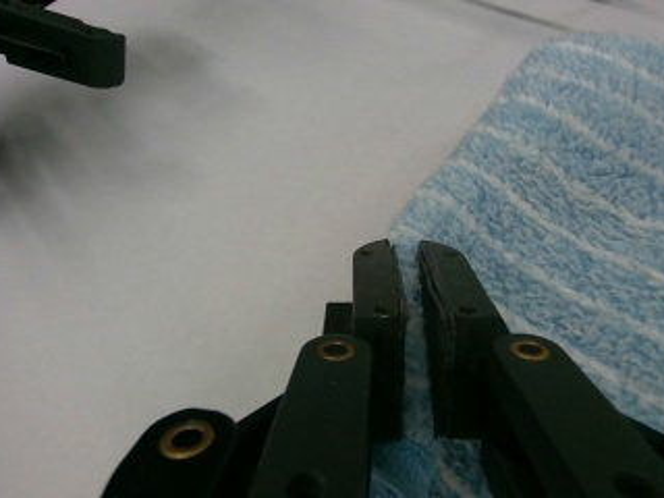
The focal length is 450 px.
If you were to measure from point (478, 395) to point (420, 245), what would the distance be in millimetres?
44

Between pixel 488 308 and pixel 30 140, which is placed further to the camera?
pixel 30 140

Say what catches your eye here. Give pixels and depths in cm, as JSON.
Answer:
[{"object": "blue cloth", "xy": [633, 258], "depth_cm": 10.1}]

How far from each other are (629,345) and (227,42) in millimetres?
251

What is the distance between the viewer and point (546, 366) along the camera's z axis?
0.205 ft

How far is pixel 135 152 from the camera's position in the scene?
23.0 cm

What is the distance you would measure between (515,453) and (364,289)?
0.038m

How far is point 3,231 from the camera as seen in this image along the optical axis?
0.230 metres

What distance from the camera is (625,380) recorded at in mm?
87

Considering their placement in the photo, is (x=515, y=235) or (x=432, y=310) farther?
(x=515, y=235)

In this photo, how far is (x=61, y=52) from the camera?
0.180 metres

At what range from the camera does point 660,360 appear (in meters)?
0.086

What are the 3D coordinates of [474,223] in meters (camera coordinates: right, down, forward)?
(0.038, -0.007, 0.119)

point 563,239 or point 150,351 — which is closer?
point 563,239

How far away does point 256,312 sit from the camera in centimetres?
15.8

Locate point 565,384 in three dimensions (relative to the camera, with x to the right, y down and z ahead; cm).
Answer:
(3.1, 1.8, 5.8)

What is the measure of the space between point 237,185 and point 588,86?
0.135 m

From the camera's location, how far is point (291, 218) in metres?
0.175
